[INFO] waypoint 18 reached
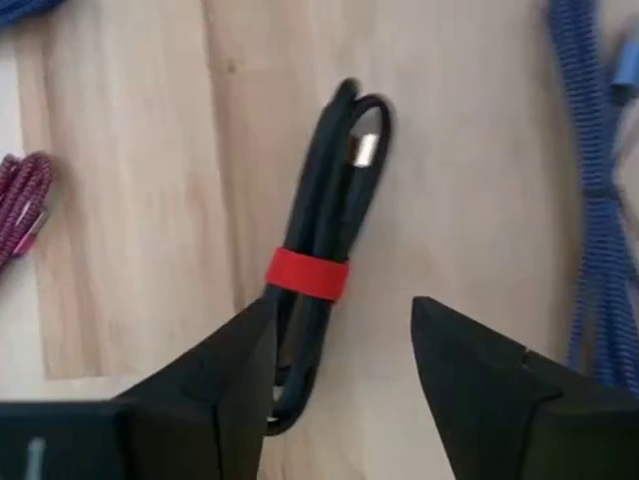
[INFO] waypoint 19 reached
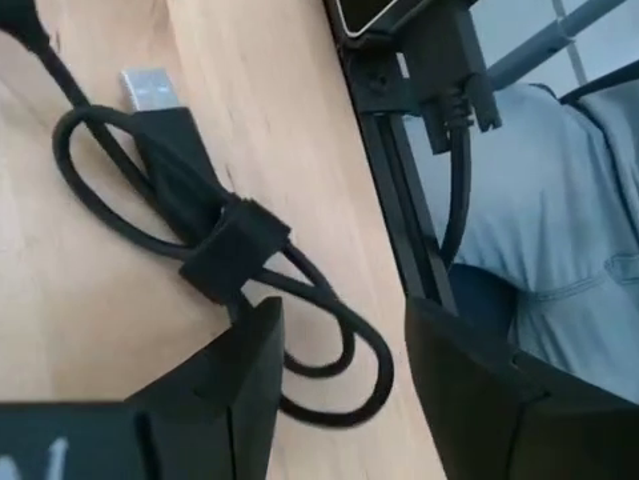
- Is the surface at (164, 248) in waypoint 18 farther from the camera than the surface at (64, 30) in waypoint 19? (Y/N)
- Y
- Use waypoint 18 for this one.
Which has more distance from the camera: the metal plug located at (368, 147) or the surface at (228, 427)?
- the metal plug located at (368, 147)
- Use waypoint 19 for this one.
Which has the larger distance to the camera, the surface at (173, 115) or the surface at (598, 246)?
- the surface at (598, 246)
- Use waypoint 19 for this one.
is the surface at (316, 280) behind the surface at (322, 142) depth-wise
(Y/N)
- N
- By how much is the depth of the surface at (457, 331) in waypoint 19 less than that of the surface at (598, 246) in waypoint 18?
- 0.073 metres
